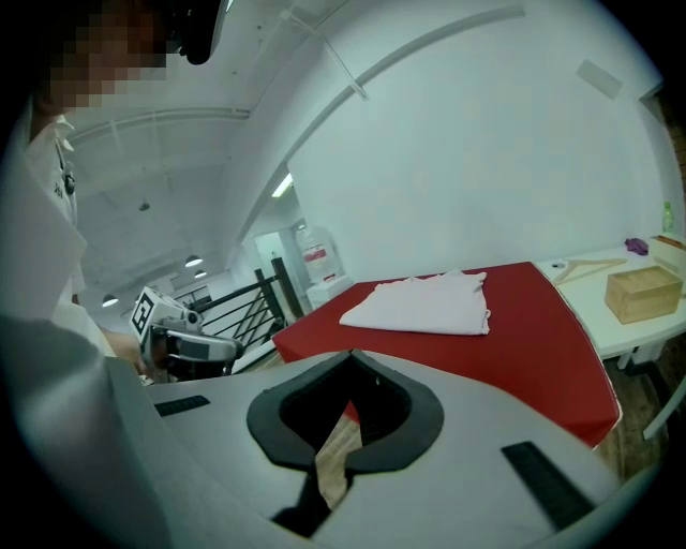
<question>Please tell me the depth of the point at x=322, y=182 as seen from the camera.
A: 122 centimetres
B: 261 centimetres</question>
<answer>A</answer>
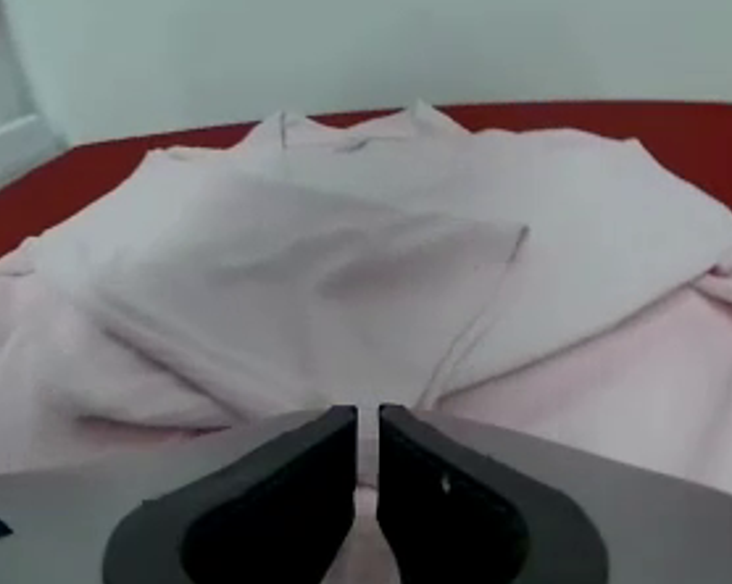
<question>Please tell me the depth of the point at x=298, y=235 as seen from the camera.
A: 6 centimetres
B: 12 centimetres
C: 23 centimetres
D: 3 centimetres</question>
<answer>C</answer>
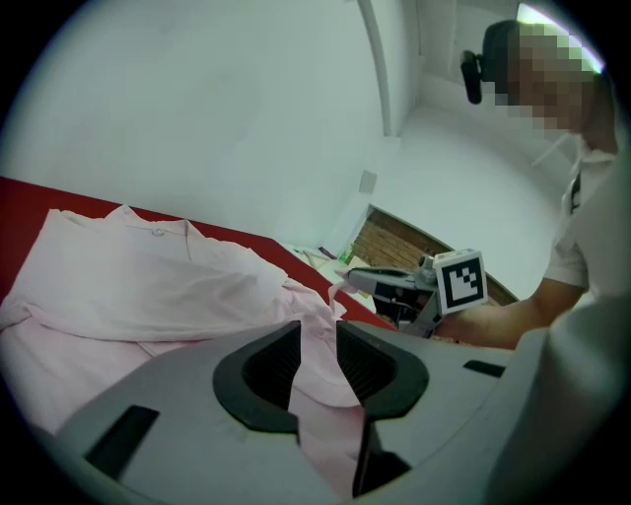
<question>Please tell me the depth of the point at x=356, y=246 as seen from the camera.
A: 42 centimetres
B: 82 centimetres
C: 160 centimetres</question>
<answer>C</answer>
